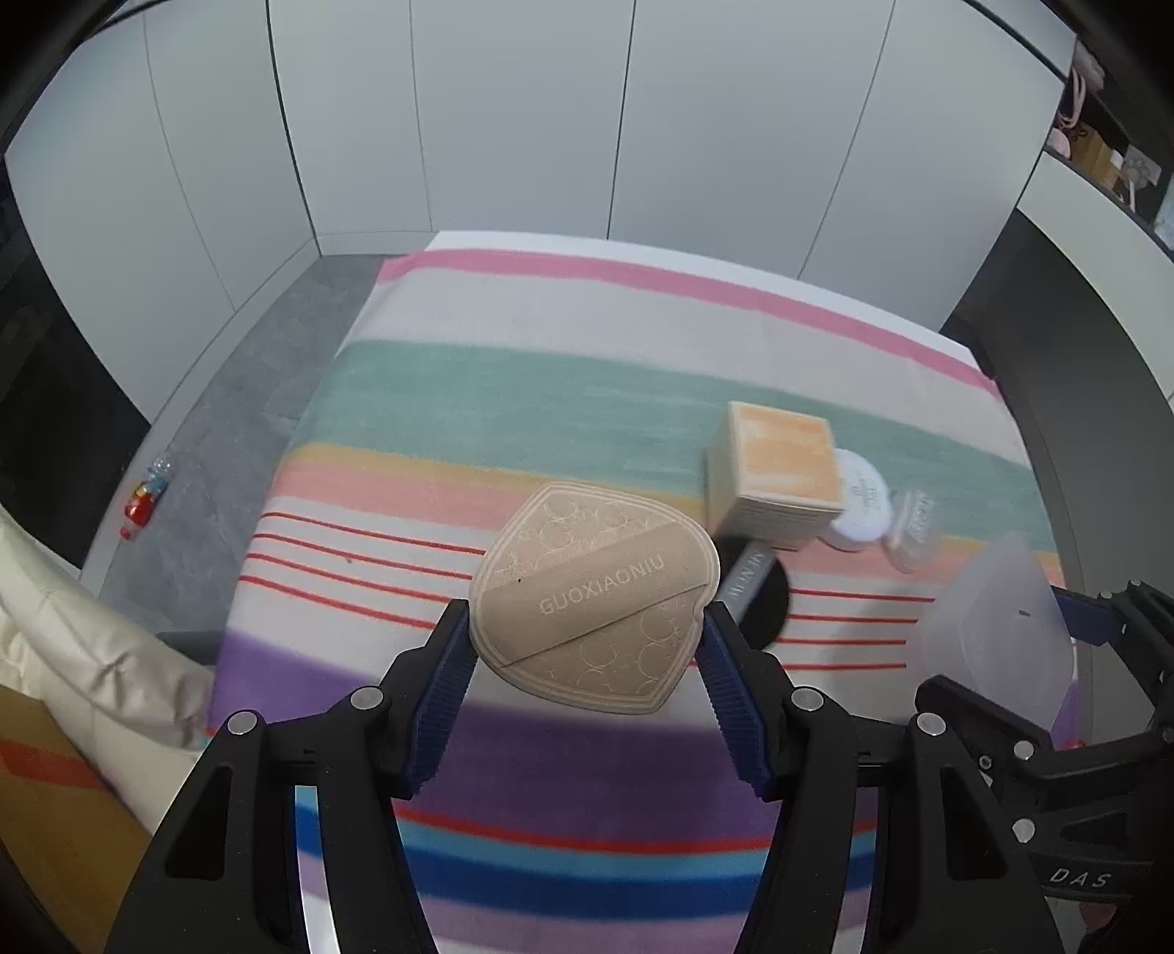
The gripper's maximum opening is 4cm. Is the beige drop-shaped powder puff too wide to go between the fingers? Write 1 for yes and 0 for no.
=> 1
The striped cloth at pixel (x=514, y=382) stays where it is. Does the beige drop-shaped powder puff need to move up or down in the image to get there?
=> up
Answer farther or closer: relative to the camera, which way must the beige drop-shaped powder puff move to reach the striped cloth at pixel (x=514, y=382)?
=> farther
